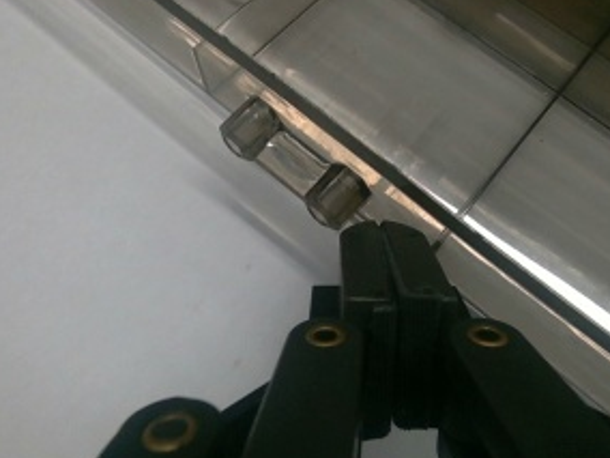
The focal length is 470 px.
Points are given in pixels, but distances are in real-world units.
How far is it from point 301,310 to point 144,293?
0.036m

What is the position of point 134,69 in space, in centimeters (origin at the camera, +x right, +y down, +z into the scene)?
(-4.7, -4.4, 13.1)

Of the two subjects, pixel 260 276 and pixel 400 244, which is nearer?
pixel 400 244

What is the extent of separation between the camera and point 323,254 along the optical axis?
0.105 m

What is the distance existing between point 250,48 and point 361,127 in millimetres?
37

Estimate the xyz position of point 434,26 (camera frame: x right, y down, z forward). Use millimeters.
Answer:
(39, -60, 137)

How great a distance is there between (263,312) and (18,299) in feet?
0.182

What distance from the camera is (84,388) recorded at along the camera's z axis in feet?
0.337

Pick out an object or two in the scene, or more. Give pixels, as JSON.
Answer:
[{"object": "clear handle", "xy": [297, 164]}]

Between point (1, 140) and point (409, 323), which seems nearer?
point (409, 323)

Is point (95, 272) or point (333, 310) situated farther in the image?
point (95, 272)

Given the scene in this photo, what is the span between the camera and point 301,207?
10.9cm

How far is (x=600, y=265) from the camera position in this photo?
113 millimetres

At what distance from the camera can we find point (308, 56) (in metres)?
0.133

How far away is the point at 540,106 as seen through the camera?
0.422 feet

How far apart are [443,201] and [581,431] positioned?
0.255 ft

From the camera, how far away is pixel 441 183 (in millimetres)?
121

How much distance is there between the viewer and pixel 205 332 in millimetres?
107
